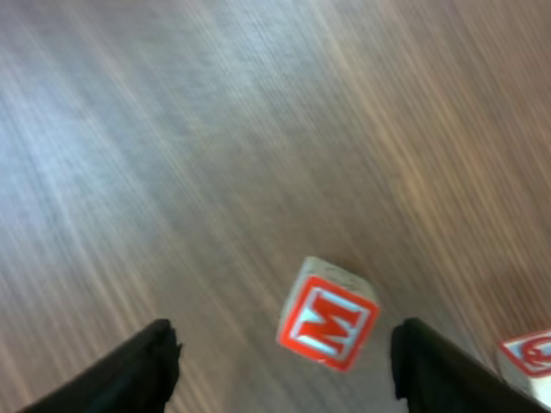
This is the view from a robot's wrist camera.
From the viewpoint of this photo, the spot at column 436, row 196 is sixteen centimetres away.
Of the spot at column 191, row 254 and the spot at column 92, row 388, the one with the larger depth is the spot at column 191, row 254.
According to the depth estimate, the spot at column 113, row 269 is eighteen centimetres from the camera.
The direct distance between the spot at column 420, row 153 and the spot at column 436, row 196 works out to two centimetres.
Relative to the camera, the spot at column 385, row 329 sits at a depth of seventeen centimetres.
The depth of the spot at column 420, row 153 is sixteen centimetres.
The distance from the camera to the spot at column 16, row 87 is seventeen centimetres.
